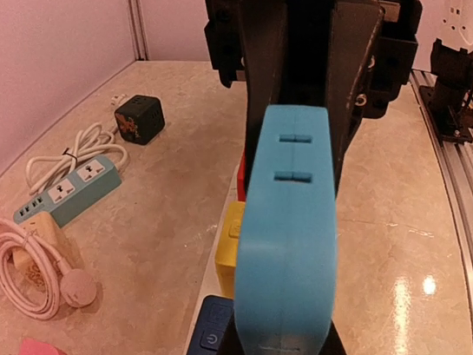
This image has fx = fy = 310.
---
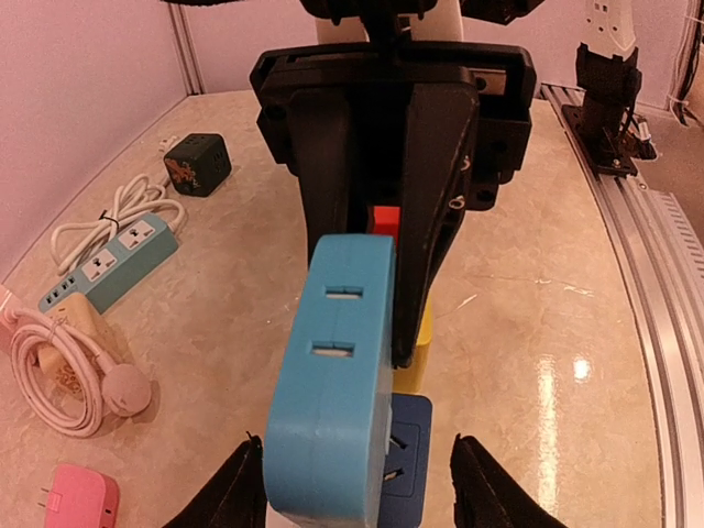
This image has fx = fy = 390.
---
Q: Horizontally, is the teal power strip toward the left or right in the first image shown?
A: left
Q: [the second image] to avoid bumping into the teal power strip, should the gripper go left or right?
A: right
